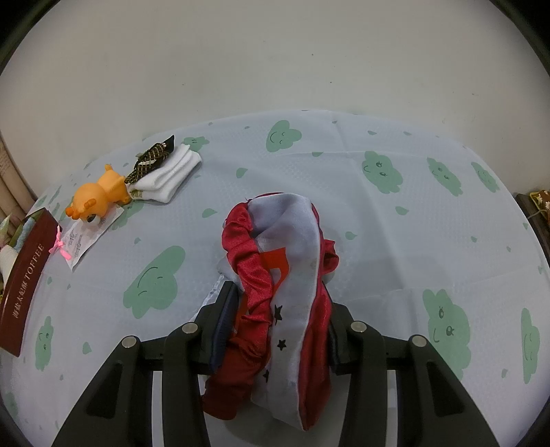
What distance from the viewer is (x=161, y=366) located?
2.41 inches

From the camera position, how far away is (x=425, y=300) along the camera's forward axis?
10.8 centimetres

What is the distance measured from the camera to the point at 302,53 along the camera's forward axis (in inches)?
8.56

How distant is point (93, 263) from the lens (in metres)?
0.158

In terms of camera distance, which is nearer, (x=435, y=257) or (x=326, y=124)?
(x=435, y=257)

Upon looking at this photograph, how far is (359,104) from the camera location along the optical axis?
0.265 meters

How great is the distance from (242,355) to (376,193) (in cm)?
16.7

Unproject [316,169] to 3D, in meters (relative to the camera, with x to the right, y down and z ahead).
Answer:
(0.041, -0.063, 0.204)

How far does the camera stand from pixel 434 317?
99 mm

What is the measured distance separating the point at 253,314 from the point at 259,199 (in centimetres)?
5.9

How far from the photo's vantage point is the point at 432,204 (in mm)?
161

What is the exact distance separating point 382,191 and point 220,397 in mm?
194

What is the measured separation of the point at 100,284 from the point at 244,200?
6.17 inches

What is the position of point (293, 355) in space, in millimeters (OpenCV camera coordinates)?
(7, 47, 72)

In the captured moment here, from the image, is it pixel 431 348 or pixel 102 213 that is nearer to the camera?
pixel 431 348

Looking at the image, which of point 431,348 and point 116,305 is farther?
point 116,305

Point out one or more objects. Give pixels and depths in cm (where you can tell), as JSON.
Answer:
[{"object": "orange toy animal", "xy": [100, 199], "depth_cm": 16.3}, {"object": "cloud-print tablecloth", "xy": [395, 224], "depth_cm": 15.2}, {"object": "pink bow", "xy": [59, 243]}]

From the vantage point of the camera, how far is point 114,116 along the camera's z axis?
0.933 feet
